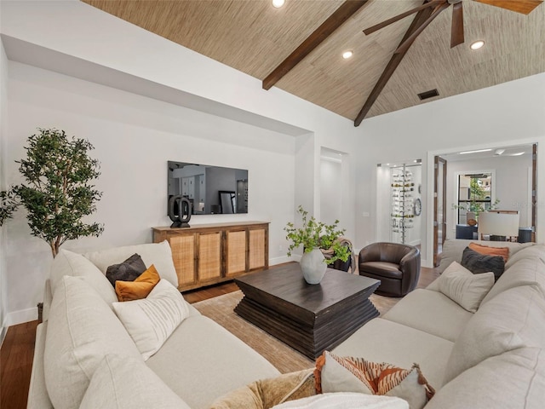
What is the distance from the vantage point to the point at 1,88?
7.52ft

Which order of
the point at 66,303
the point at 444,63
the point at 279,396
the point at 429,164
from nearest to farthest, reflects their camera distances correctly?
1. the point at 279,396
2. the point at 66,303
3. the point at 444,63
4. the point at 429,164

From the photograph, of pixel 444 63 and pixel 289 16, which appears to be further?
pixel 444 63

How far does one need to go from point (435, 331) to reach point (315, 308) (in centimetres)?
83

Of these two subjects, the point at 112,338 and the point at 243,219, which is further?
the point at 243,219

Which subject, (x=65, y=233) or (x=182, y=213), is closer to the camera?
(x=65, y=233)

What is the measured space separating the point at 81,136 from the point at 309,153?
3868mm

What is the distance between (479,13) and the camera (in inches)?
137

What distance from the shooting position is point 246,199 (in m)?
4.74

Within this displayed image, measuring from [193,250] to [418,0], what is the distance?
474cm

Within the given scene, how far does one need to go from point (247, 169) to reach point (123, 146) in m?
2.07

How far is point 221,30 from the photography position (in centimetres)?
325

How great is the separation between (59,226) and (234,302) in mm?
2024

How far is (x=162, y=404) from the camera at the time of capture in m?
0.59

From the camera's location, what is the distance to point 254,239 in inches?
170

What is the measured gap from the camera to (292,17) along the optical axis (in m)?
3.26

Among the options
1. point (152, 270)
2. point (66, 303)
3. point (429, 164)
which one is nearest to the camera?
point (66, 303)

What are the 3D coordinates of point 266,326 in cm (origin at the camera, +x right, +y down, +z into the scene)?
(-6, 119, 242)

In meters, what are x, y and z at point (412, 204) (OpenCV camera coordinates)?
(3.75, 0.01, 6.68)

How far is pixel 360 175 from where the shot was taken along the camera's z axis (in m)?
6.26

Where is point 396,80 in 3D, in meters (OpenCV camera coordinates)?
(2.42, -2.42, 4.87)

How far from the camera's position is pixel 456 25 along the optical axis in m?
2.80

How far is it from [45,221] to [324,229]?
5.44m
